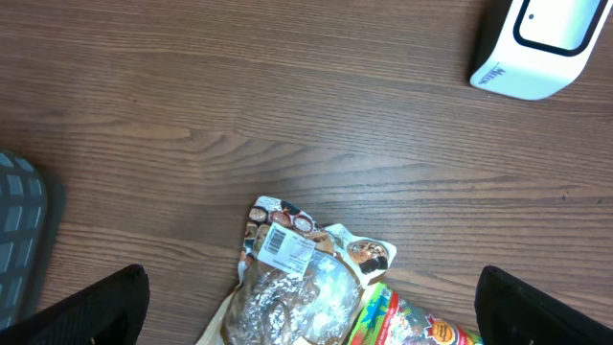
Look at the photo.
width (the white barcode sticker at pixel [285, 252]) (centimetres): 4.7
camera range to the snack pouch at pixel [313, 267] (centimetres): 30.3
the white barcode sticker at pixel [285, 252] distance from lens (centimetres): 30.5
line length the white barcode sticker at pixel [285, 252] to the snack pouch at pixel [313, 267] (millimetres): 31
